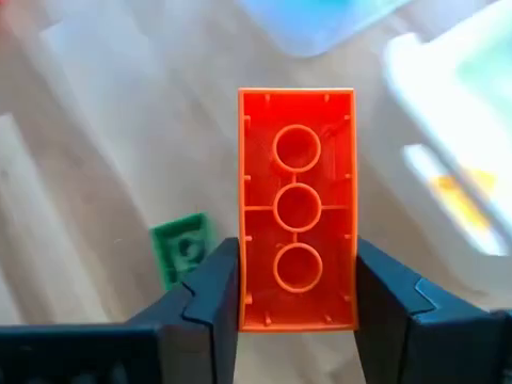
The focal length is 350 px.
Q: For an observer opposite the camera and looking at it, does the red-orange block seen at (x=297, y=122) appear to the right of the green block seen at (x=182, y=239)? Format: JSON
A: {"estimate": "no"}
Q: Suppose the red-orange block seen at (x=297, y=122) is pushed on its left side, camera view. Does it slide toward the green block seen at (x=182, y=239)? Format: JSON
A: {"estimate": "no"}
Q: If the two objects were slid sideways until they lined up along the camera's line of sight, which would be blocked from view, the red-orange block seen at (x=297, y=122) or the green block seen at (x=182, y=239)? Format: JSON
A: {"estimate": "the green block"}
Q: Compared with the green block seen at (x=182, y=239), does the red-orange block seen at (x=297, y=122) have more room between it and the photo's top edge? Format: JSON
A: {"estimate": "no"}
